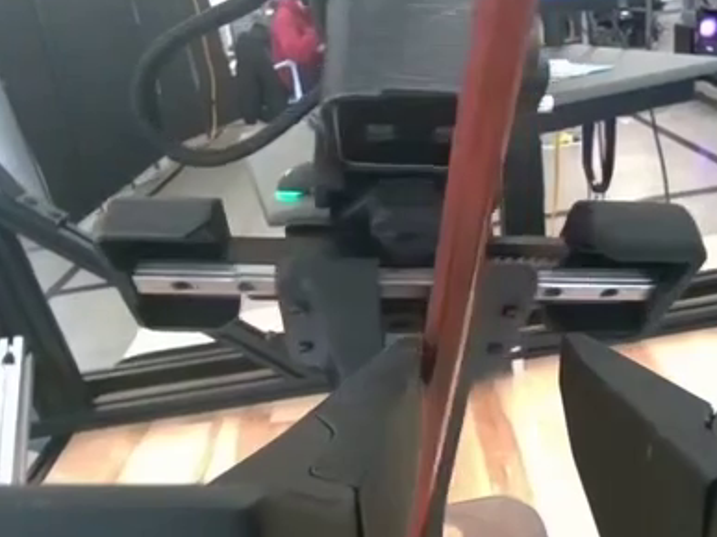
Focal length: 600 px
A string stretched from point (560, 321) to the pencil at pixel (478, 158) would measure 0.149 m.
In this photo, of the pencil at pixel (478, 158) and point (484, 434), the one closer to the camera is the pencil at pixel (478, 158).
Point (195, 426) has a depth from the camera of 0.568 m.
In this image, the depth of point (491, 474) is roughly 0.440 m.
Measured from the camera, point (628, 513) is 0.075 m away.
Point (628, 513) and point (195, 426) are 0.536 m apart.
